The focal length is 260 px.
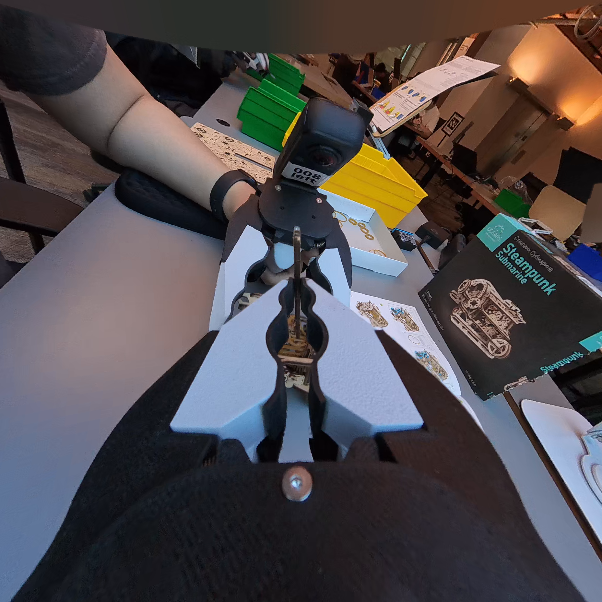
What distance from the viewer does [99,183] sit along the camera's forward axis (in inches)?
54.71

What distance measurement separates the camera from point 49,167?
51.82 inches

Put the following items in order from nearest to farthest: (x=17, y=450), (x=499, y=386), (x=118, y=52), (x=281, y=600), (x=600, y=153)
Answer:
(x=281, y=600) < (x=17, y=450) < (x=499, y=386) < (x=118, y=52) < (x=600, y=153)

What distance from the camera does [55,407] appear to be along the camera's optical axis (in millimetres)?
172

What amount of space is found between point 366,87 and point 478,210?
11.846 ft

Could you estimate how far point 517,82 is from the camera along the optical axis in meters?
4.948

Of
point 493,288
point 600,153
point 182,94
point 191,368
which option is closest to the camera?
point 191,368

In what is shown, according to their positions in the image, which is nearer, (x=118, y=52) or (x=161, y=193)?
(x=161, y=193)

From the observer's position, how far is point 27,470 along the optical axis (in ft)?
0.488

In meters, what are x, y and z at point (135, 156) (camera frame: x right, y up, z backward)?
(-0.207, 0.180, -0.328)

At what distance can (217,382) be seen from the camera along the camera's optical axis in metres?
0.075

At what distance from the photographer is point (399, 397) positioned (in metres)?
0.071

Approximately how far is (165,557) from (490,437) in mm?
392

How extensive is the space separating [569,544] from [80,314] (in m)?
0.511

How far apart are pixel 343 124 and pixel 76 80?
0.986 feet

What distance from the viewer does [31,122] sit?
1494 mm

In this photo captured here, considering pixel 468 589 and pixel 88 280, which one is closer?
pixel 468 589

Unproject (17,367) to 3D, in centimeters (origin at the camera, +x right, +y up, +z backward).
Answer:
(-19.2, -4.5, -17.7)

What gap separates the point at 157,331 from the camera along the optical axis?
9.18 inches

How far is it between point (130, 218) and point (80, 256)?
0.083 metres

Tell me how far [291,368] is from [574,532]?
1.176 ft

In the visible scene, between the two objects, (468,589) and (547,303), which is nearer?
(468,589)

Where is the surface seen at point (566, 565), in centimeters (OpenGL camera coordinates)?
(25.2, -25.1, -24.6)
